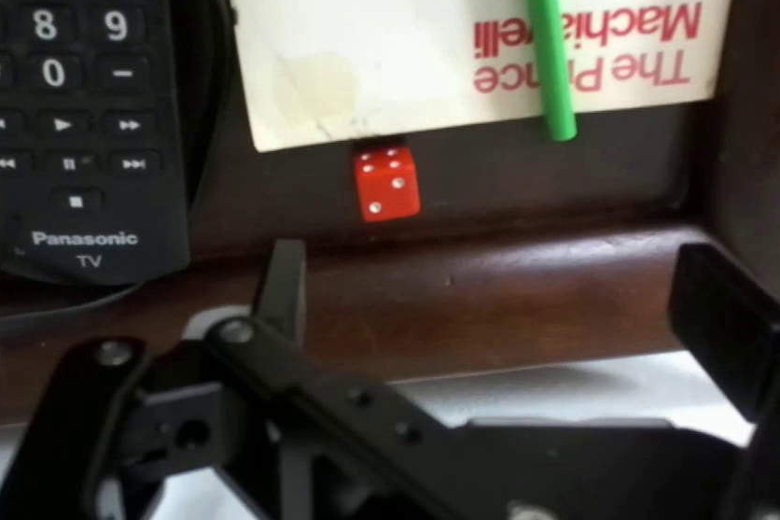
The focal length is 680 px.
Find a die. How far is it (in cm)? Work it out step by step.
Pixel: (386, 184)
Edge pixels: (381, 146), (391, 219)
Size in pixels = √((391 − 381)² + (219 − 146)²) = 74 px
Real size ≈ 2.1 cm
Distance from the camera = focal length × real size / size in pixels = 680 × 2.1 / 74 = 19.3 cm
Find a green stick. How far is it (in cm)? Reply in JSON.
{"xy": [540, 7], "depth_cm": 16.7}
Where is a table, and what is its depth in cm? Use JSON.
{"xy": [277, 197], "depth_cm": 19.6}
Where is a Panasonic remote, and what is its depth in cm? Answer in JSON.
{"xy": [62, 90], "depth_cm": 15.3}
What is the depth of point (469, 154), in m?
0.194
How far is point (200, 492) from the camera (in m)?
0.212
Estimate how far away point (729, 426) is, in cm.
22.6
